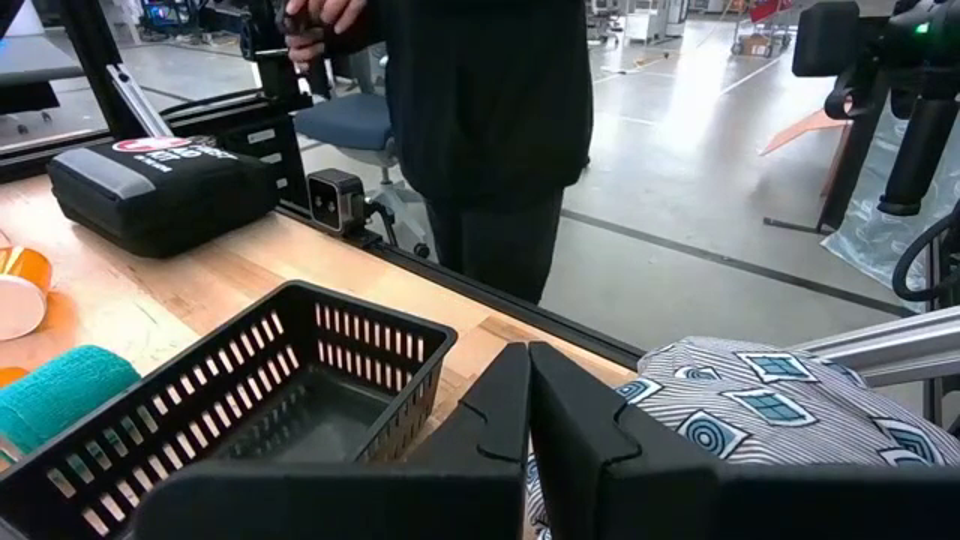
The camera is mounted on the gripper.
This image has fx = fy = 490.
Operator: How far is the teal-green bandage roll at column 75, row 383 from my fingertips?
Robot: 0.239 m
Operator: The black basket at column 302, row 387: still ahead of the fingertips after they advance 0.07 m in the direction they face? Yes or no?
Robot: yes
Operator: sideways offset the black basket at column 302, row 387 vs gripper
Robot: left: 0.114 m
Operator: In this wrist-cam shot, should you move up or down to point straight at the black basket at column 302, row 387?
Robot: down
